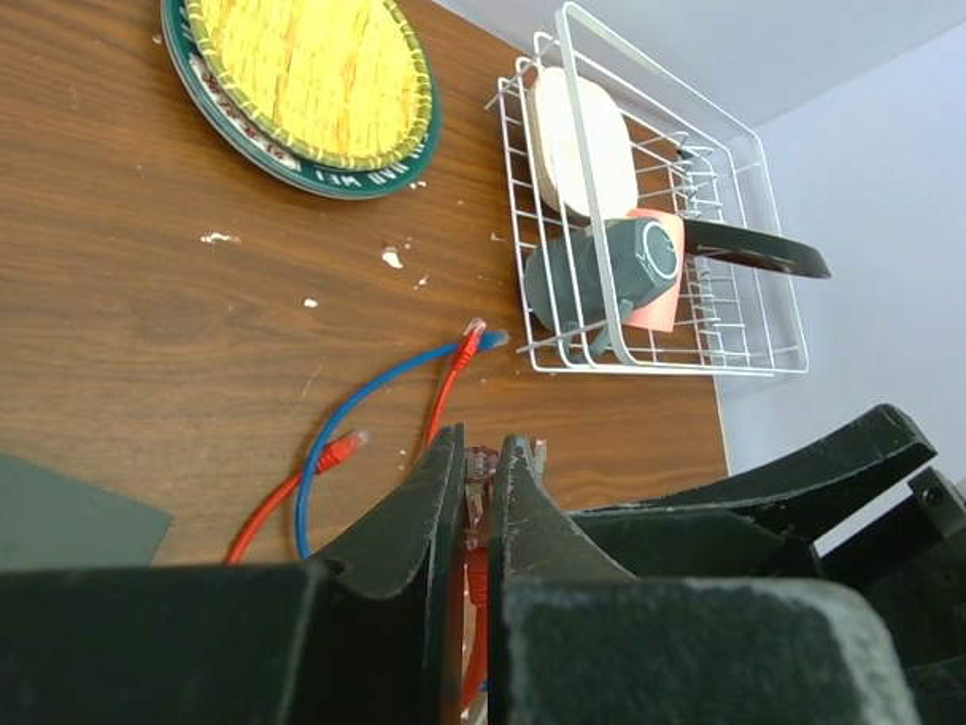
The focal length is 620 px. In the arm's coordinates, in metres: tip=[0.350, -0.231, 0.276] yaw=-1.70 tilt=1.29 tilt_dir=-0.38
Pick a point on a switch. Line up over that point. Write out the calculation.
Switch: at (64, 511)
Where the gripper would land: (170, 519)
Error right in the image ≈ -0.051 m
Error up in the image ≈ -0.001 m
Image right, in the arm's axes = (cos(yaw), sin(yaw)) = (cos(-1.70), sin(-1.70)) = (-0.129, -0.992)
Image up, in the arm's axes = (-sin(yaw), cos(yaw)) = (0.992, -0.129)
Move = error right × image right + error up × image up = -0.051 × (-0.129, -0.992) + (-0.001) × (0.992, -0.129) = (0.006, 0.051) m
New position = tip + move = (0.350, -0.231) + (0.006, 0.051) = (0.356, -0.180) m
Distance to move = √(0.006² + 0.051²) = 0.051 m
Lined up already (within 0.02 m)? 0.051 ≥ 0.02, so no
